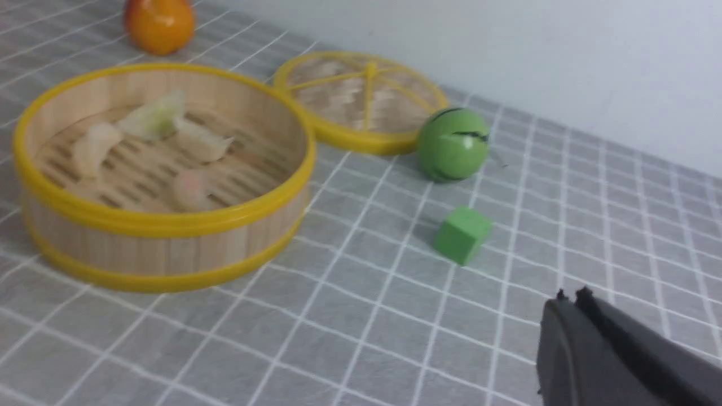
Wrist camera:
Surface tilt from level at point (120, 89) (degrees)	86°
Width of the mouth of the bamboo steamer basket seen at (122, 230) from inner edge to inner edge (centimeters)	21.5 cm
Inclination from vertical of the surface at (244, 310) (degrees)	90°
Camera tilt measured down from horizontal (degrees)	36°
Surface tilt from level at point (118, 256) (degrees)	89°
